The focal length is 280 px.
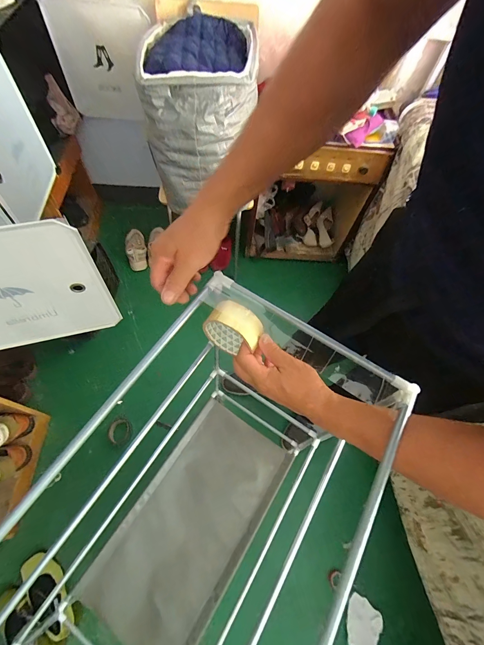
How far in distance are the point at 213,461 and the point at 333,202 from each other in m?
1.408

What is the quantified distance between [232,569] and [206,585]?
0.064m

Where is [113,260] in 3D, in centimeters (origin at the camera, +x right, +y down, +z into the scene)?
(-84.8, -40.2, 183.9)

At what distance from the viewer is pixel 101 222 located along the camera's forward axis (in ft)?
5.604

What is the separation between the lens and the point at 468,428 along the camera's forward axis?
0.285 metres

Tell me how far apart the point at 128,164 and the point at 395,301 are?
163.0 centimetres

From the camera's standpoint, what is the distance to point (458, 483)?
0.849 ft

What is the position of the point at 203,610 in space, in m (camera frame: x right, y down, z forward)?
(-0.084, 0.626, 0.597)

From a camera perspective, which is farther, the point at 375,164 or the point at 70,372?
the point at 70,372

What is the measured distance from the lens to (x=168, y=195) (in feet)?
3.536

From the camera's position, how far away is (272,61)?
118.3 centimetres

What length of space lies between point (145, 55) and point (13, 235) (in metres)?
0.748

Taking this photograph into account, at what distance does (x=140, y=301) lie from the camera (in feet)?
4.950

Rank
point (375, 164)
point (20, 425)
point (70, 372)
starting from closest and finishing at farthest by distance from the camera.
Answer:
1. point (20, 425)
2. point (375, 164)
3. point (70, 372)

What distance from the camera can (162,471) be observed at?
725mm

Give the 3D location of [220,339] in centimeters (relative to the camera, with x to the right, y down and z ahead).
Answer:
(-3.5, 2.8, 44.7)

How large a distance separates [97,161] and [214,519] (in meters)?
1.679

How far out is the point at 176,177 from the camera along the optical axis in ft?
3.303

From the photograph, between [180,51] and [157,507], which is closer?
[157,507]

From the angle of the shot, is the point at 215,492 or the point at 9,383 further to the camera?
the point at 9,383

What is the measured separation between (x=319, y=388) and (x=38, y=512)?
122.5 centimetres

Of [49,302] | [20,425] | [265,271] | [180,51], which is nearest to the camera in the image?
[49,302]

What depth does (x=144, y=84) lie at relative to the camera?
0.777 m
